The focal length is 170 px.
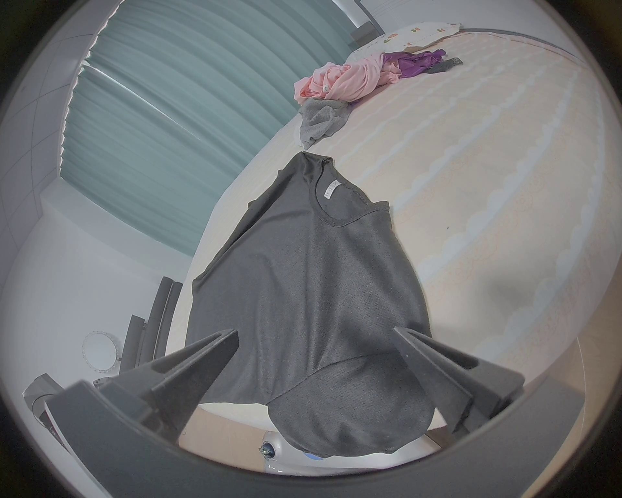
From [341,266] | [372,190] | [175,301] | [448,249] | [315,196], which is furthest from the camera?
[175,301]

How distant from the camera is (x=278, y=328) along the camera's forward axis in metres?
0.186

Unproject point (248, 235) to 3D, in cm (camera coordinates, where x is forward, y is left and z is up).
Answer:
(38.8, 15.0, 3.3)

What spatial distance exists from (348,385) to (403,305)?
7.7cm

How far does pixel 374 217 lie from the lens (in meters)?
0.170

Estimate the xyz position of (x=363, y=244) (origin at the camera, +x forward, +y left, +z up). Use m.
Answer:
(0.162, -0.052, 0.005)

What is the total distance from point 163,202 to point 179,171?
51.6 cm

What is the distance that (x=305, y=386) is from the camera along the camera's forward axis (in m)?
0.129

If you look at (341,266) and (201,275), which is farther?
(201,275)

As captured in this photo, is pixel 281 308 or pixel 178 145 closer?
pixel 281 308

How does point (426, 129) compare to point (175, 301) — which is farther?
point (175, 301)

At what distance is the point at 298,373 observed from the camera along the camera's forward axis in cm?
14.0

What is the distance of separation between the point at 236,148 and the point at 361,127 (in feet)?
4.919

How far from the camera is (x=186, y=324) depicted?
0.497 metres

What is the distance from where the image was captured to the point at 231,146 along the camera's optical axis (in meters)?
1.329

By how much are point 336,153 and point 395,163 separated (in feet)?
0.474

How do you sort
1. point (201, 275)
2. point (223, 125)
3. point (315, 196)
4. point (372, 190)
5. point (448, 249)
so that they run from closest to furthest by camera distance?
1. point (448, 249)
2. point (372, 190)
3. point (315, 196)
4. point (201, 275)
5. point (223, 125)

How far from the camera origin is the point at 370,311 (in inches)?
5.02

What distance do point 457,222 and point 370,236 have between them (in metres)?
0.082

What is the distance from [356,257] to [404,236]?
0.051m

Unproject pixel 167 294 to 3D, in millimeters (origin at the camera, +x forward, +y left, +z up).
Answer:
(1717, 1856, -586)

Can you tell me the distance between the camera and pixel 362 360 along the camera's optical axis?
11.1 centimetres

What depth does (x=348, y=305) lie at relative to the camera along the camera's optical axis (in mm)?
144
